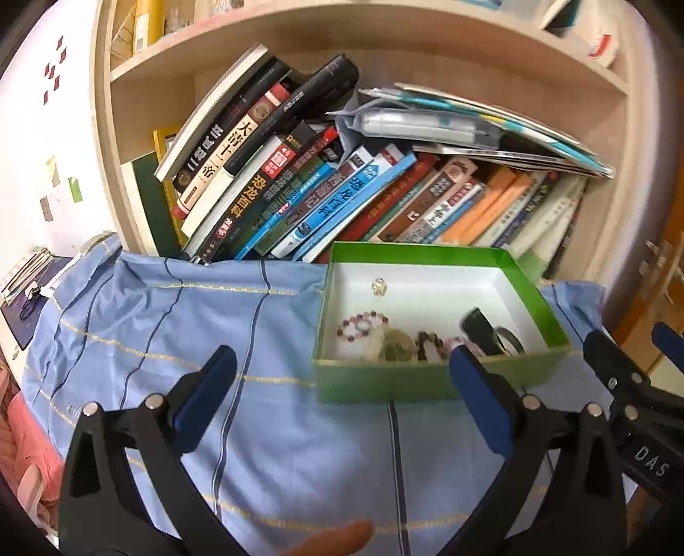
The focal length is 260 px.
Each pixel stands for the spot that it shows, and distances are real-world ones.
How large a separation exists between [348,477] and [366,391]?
8.7 cm

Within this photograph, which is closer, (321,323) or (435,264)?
(321,323)

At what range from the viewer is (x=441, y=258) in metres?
0.370

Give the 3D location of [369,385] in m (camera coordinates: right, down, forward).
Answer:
(0.025, 0.102, 0.222)

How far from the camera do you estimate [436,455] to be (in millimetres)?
192

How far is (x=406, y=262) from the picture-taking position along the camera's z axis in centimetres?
37.9

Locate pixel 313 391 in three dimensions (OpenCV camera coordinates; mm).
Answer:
(-30, 127, 258)

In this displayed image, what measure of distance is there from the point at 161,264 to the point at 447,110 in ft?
1.468

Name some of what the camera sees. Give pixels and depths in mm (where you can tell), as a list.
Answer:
- black band (480, 324)
- small clear ornament (378, 285)
- blue cloth (170, 324): 326 mm
- red bead bracelet (362, 324)
- green box (427, 252): 367 mm
- brown bead bracelet (432, 339)

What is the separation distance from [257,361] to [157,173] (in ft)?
1.001

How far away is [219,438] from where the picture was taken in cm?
19.9

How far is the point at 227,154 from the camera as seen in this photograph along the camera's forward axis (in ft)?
1.036

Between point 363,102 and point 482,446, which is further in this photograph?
point 363,102

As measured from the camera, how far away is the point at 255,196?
0.966ft

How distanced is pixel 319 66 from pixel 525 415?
544 millimetres

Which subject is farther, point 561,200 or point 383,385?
point 561,200

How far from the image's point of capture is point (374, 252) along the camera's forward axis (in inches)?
14.67

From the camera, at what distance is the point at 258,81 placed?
264 millimetres
